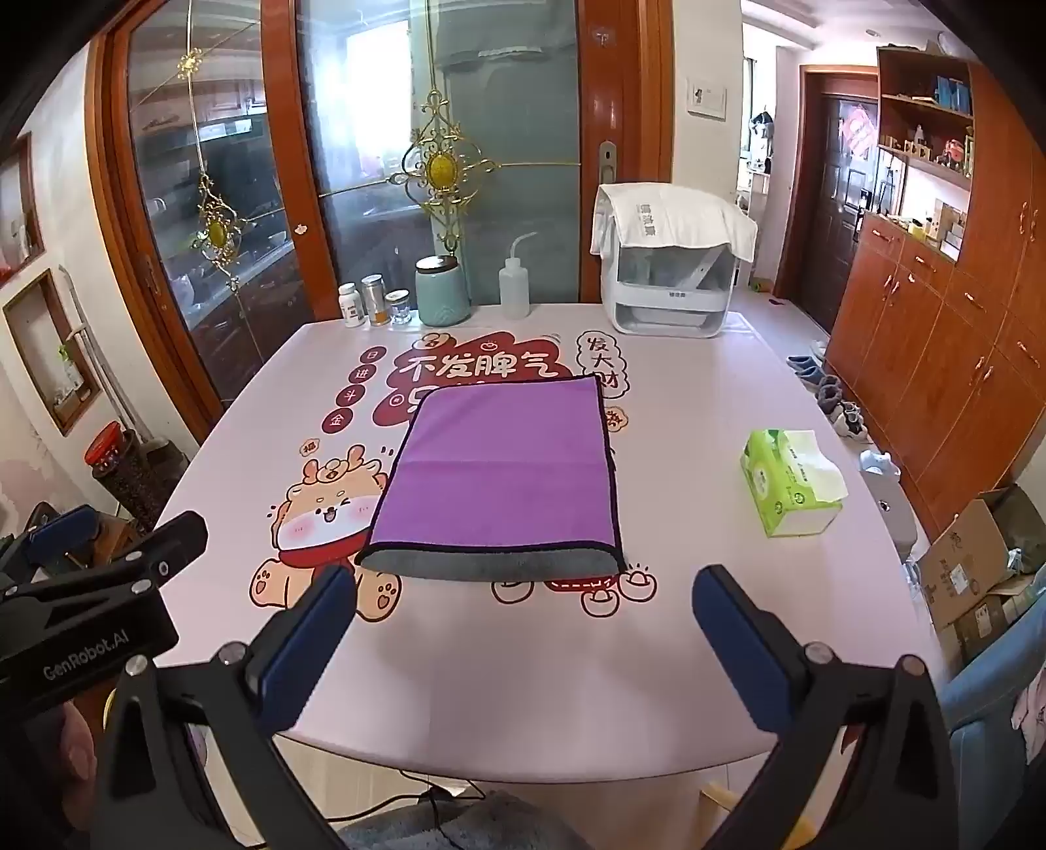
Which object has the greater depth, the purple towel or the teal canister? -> The teal canister is farther.
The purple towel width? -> 297 millimeters or so.
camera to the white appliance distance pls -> Roughly 596 millimeters from the viewpoint.
